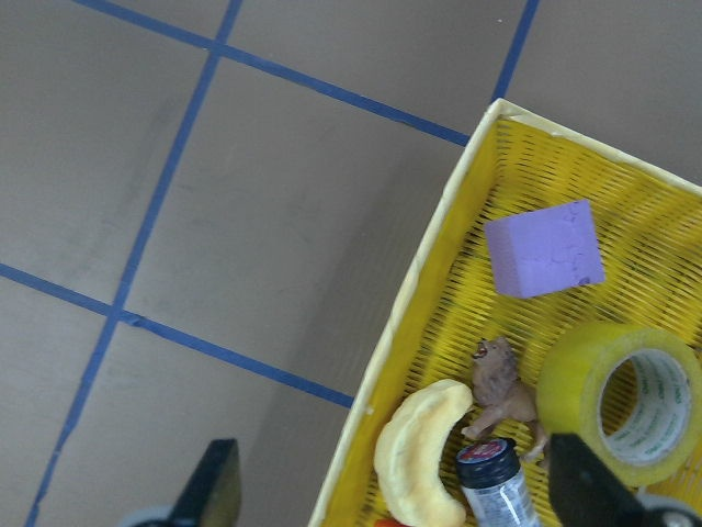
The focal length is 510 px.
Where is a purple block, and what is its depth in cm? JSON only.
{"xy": [544, 251], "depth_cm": 35.1}
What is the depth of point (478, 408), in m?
0.395
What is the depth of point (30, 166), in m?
0.425
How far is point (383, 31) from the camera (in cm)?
42.3
